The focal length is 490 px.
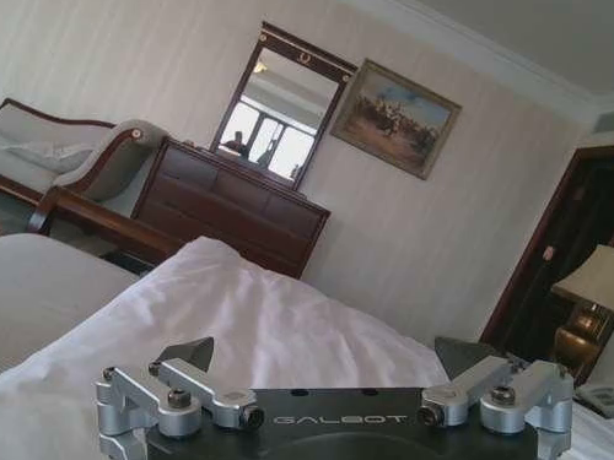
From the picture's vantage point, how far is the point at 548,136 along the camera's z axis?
142.97 inches

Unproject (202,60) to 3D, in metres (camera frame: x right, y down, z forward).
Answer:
(-0.733, -1.184, 3.373)

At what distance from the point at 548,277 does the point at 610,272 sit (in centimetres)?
122.7

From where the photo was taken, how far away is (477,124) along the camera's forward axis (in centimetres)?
357.9

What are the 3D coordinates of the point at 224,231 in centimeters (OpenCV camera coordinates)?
(-52.1, 0.7, 303.9)

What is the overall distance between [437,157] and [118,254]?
7.607 feet

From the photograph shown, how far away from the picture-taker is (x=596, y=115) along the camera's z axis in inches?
141.13

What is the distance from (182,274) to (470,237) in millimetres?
3007

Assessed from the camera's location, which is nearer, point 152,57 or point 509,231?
point 152,57

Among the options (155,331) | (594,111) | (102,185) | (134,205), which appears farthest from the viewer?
(594,111)

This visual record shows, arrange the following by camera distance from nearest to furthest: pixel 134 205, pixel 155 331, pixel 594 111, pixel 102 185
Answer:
pixel 155 331 < pixel 102 185 < pixel 134 205 < pixel 594 111

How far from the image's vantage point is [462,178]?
361.1 centimetres

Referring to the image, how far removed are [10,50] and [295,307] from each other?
3.156 m

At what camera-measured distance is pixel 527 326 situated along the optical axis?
3.532 meters

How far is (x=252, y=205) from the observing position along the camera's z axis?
3033 millimetres

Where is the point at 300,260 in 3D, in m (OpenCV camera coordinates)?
(-0.044, 0.196, 3.099)

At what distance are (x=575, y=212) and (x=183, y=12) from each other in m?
3.116

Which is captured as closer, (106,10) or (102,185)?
(102,185)

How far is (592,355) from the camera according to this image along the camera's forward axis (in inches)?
95.18

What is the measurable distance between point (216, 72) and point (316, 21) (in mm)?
788

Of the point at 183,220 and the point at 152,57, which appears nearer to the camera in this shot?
the point at 183,220

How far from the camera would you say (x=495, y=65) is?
3546 millimetres

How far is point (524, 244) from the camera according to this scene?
12.126 ft
